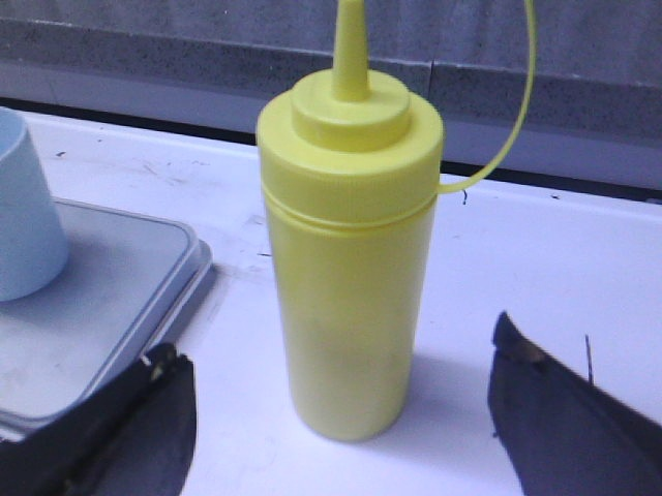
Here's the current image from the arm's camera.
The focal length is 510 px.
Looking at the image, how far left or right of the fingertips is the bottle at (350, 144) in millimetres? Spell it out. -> three millimetres right
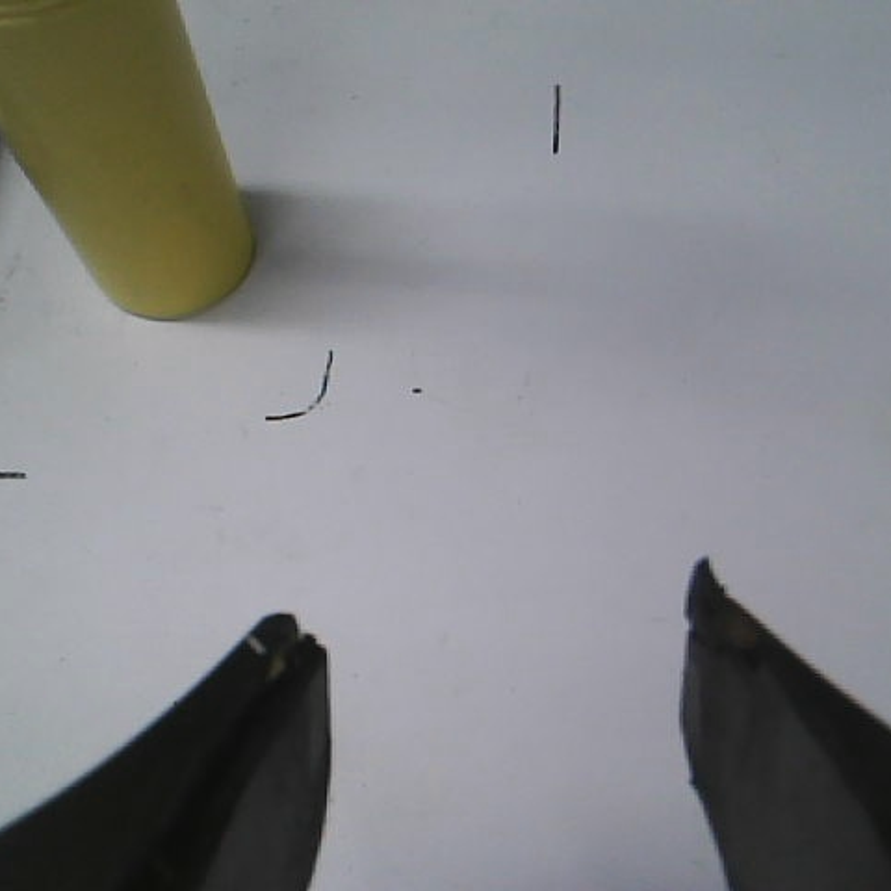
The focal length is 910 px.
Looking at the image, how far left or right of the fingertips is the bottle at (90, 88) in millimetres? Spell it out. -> one hundred eleven millimetres left
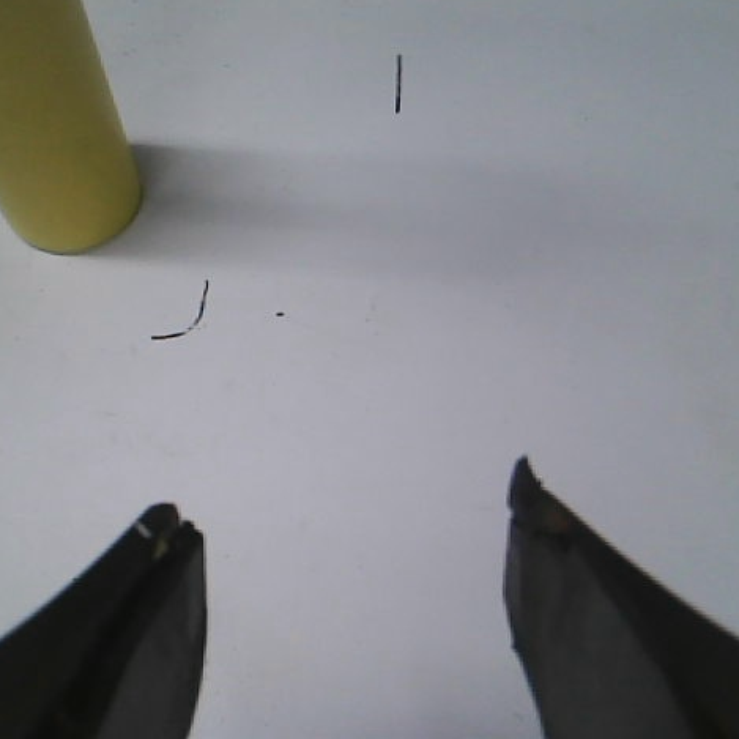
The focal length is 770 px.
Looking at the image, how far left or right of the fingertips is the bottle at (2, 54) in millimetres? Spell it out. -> one hundred ten millimetres left
